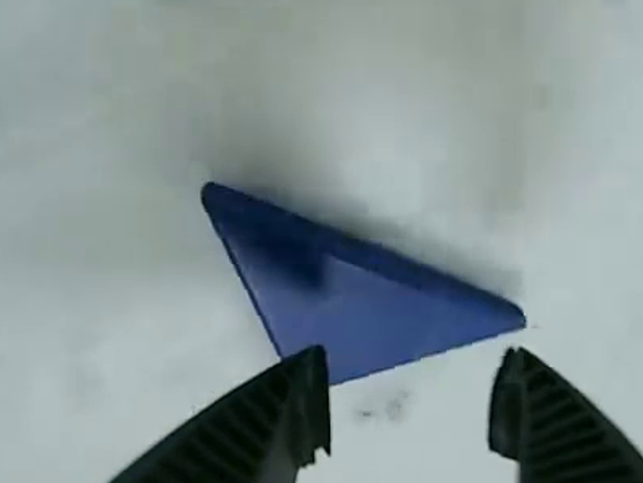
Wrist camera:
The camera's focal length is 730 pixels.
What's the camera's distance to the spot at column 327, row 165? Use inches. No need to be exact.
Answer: 6in.
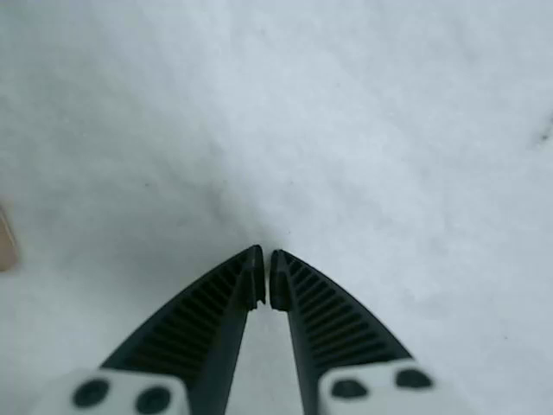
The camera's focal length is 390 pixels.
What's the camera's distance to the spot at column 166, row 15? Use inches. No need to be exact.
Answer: 5in.
